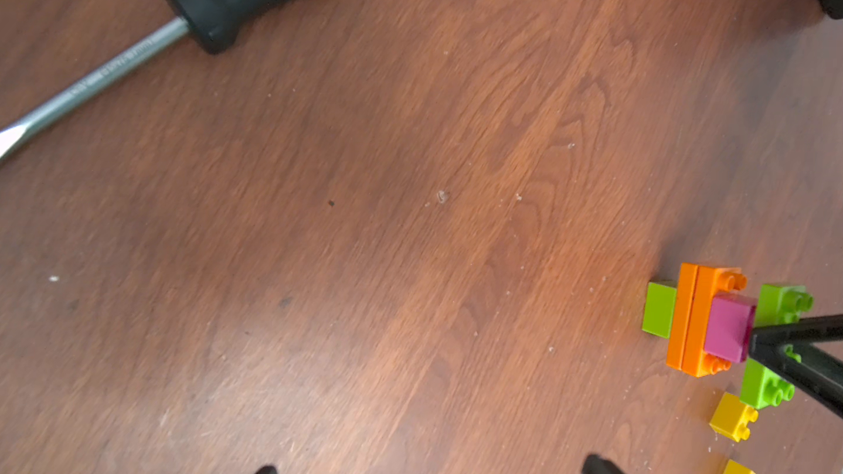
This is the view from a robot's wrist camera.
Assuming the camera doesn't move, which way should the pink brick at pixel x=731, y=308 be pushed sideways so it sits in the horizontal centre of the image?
Left.
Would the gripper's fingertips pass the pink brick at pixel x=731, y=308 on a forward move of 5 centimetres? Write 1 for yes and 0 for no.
0
